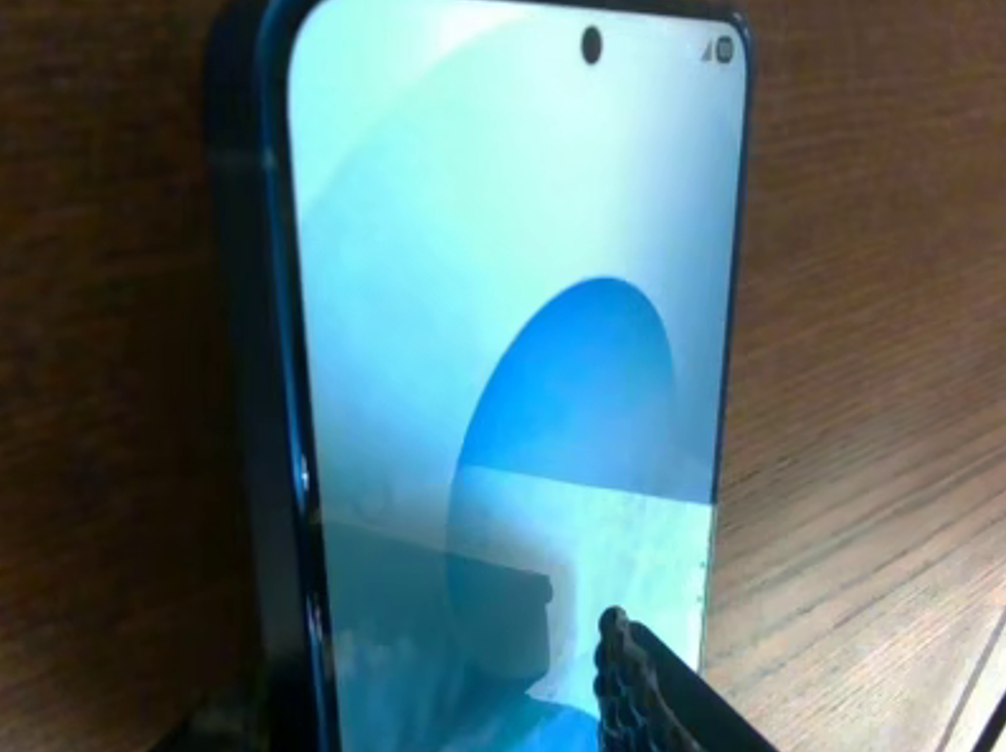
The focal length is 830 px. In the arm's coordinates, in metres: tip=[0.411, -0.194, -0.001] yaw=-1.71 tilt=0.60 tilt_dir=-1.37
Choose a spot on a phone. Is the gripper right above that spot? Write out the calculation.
Phone: pixel (477, 122)
Where the gripper would land: (456, 664)
Gap right in the image ≈ -0.003 m
Gap up in the image ≈ 0.059 m
Image right, in the arm's axes = (cos(yaw), sin(yaw)) = (cos(-1.71), sin(-1.71)) = (-0.139, -0.990)
Image up, in the arm's axes = (-sin(yaw), cos(yaw)) = (0.990, -0.139)
Move = gap right × image right + gap up × image up = -0.003 × (-0.139, -0.990) + 0.059 × (0.990, -0.139) = (0.059, -0.005) m
Goal = tip + move = (0.411, -0.194) + (0.059, -0.005) = (0.470, -0.199) m
Distance to move = √(0.059² + (-0.005)²) = 0.059 m
Lined up (within 0.02 m)? 0.059 ≥ 0.02, so no
